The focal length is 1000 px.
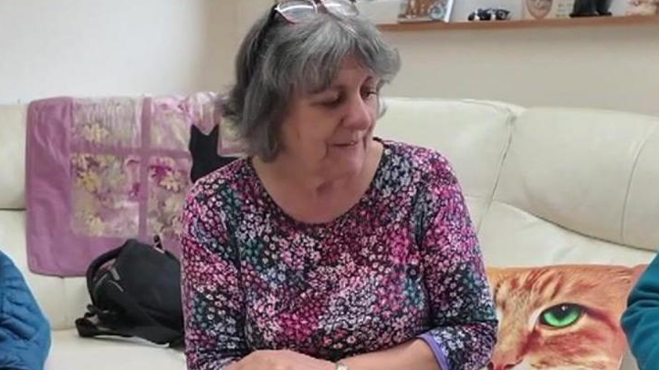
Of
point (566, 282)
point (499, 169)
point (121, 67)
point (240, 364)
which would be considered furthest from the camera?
point (121, 67)

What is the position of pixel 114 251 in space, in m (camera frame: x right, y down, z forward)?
(-0.50, 0.16, 2.34)

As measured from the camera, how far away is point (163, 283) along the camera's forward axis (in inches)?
87.4

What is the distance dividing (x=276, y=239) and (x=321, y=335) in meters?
0.16

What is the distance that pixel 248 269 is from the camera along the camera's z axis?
4.85 feet

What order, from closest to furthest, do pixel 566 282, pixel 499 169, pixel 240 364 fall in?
pixel 240 364 < pixel 566 282 < pixel 499 169

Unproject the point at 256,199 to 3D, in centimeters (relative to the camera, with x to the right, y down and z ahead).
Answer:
(-11, 2, 149)

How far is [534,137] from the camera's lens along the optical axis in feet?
6.96

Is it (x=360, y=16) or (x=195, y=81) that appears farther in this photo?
(x=195, y=81)

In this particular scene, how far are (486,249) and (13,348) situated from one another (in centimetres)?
95

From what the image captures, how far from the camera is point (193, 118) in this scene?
8.30 feet

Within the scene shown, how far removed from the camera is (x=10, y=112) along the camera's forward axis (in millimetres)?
2608

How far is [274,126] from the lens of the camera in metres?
1.45

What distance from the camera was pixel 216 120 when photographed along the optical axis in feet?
8.17

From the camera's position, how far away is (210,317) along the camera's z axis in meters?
1.46

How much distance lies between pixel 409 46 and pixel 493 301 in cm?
145

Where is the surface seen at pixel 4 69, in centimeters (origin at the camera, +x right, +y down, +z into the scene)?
(-93, -33, 289)

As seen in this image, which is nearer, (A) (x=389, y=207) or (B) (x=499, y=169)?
(A) (x=389, y=207)

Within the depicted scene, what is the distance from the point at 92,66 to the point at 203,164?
86 centimetres

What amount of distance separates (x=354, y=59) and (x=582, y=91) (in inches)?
48.9

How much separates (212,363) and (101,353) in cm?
66

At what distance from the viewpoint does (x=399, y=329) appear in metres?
1.47

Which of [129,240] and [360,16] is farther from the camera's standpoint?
[129,240]
